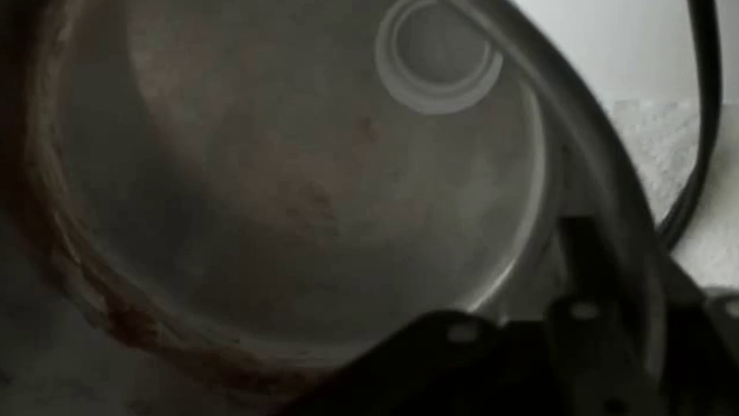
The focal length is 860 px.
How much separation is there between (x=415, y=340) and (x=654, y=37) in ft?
0.562

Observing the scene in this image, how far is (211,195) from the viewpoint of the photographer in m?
0.197

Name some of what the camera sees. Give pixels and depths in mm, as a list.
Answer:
- silver metal pot [270, 148]: 191 mm

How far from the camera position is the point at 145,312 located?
201mm

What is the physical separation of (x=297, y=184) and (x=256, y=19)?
3.8 centimetres

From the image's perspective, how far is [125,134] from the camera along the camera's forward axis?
0.192 metres

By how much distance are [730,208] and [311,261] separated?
13.8 centimetres

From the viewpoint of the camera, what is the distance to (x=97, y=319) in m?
0.198

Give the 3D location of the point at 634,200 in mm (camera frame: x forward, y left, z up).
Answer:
(130, -41, 1)

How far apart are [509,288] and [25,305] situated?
10.3 centimetres

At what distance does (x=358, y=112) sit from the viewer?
0.184m

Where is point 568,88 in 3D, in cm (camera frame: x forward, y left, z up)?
(12.1, -2.9, 1.7)

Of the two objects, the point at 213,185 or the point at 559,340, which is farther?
the point at 213,185

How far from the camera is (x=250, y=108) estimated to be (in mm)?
187

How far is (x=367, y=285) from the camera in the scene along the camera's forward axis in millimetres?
200

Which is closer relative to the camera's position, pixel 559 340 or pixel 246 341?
pixel 559 340

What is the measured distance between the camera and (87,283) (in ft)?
0.648

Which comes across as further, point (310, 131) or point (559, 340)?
point (310, 131)
